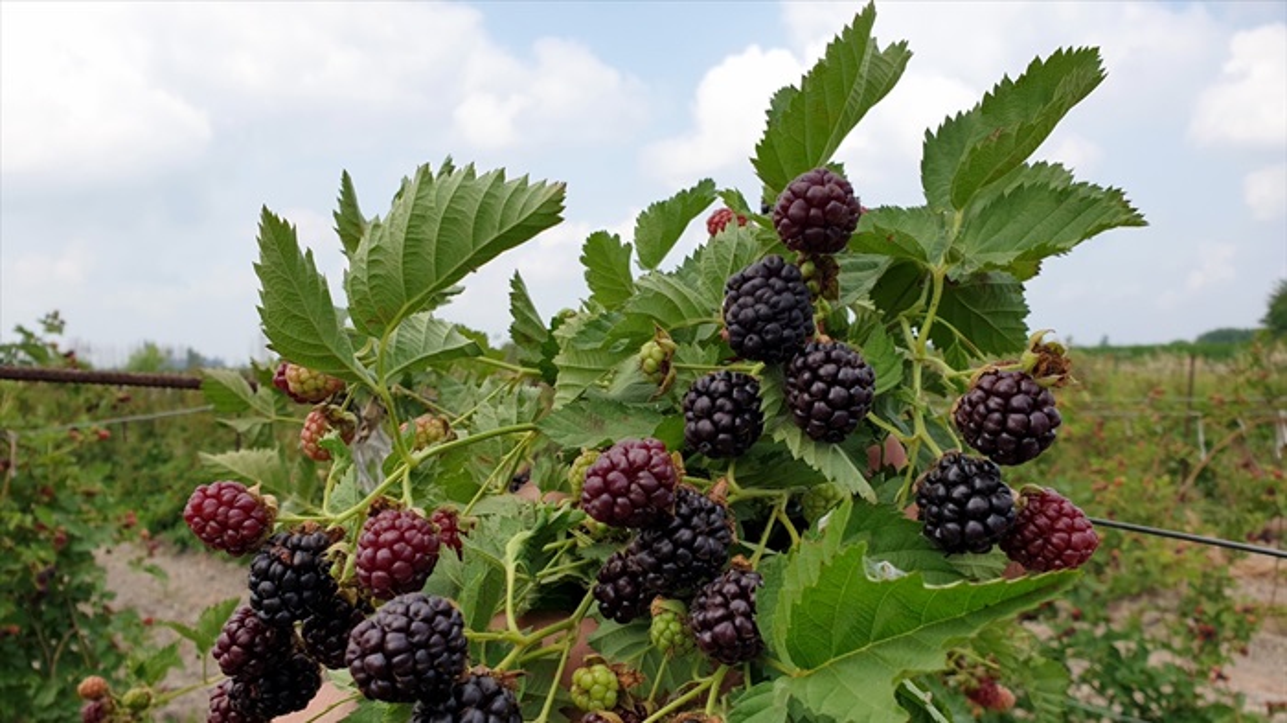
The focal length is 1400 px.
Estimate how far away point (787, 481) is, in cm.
33.1
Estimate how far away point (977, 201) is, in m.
0.355
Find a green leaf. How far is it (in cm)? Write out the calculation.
Location: (442, 240)
Edges: (350, 297), (561, 184)
Size in the image = √((561 - 350)² + (297 - 184)²) = 239 px
True size ≈ 5.6 cm
Depth = focal length × true size / size in the image = 1400 × 5.6 / 239 = 32.8 cm
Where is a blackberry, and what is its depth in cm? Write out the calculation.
Location: (409, 650)
Edges: (353, 677), (464, 622)
Size in the image = √((464 - 353)² + (677 - 622)²) = 124 px
True size ≈ 2.5 cm
Depth = focal length × true size / size in the image = 1400 × 2.5 / 124 = 28.2 cm
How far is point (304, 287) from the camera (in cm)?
32.5
